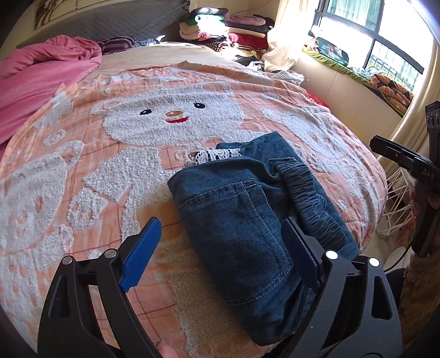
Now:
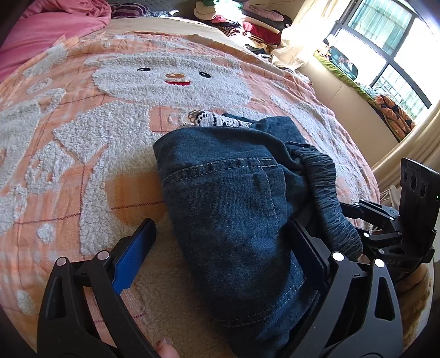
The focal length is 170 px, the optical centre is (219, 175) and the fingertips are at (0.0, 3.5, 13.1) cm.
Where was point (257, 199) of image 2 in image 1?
[242, 211]
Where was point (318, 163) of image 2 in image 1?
[293, 174]
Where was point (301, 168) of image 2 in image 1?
[280, 181]
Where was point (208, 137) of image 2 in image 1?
[204, 171]
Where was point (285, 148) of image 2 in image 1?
[266, 167]
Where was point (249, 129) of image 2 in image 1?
[234, 159]
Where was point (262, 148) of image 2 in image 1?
[245, 172]
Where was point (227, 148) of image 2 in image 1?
[219, 177]
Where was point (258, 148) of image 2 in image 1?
[242, 173]
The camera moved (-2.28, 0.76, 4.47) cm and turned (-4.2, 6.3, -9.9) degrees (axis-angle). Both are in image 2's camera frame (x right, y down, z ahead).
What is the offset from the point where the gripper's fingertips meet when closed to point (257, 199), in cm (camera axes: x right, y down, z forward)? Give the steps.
In image 1: (242, 211)
Lens distortion: small
Corrected for the turn = (242, 211) rotated by (4.2, -6.3, 9.9) degrees = (218, 200)
Disparity in x = 218 - 257 = -39 px
Pixels from centre = 218 - 219 = -1 px
Depth = (focal length * move right - pixels from centre * move ahead) / disparity = (170 * (-2.28) - (-1) * 4.47) / (-39) = (-387.6 - (-4.47)) / (-39) = -383.13 / (-39) = 9.8 cm
Right of the camera = (x - centre x) * depth / focal length = (257 - 219) * 9.8 / 170 = 2.2 cm
Down from the camera = (y - centre y) * depth / focal length = (199 - 175) * 9.8 / 170 = 1.4 cm
From the fingertips = (right, down, depth) - fingertips = (2.2, 1.4, 9.8) - (0.0, 3.5, 13.1) = (2.2, -2.1, -3.3) cm
Between the fingers? no
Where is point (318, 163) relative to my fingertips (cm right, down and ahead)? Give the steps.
In image 1: (293, 174)
Lens distortion: too large to triangulate
Estimated depth ≈ 11.8 cm
Right of the camera ≈ 7.8 cm
Down from the camera ≈ -1.0 cm
From the fingertips = (right, down, depth) - fingertips = (7.8, -1.0, 11.8) - (0.0, 3.5, 13.1) = (7.8, -4.5, -1.3) cm
Between the fingers? no
